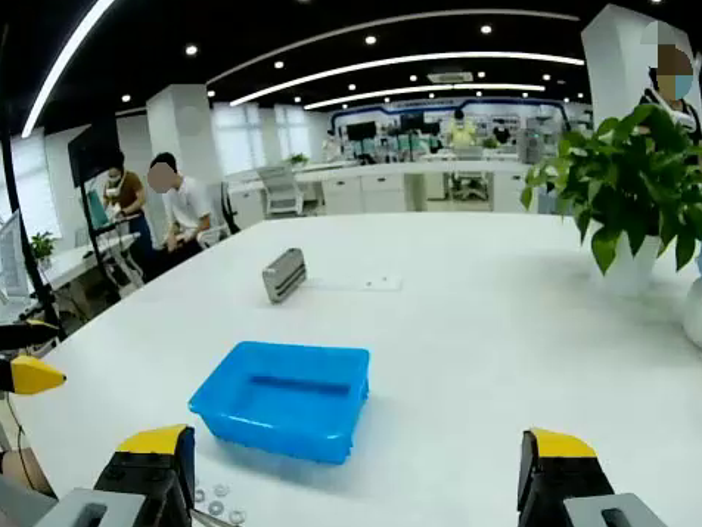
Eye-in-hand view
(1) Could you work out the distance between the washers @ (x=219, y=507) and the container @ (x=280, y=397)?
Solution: 5.3 in or so.
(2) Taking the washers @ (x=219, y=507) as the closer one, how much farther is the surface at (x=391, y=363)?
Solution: 5.4 in farther.
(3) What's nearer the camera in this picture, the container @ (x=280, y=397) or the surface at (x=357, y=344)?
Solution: Pretty sure it's the container @ (x=280, y=397).
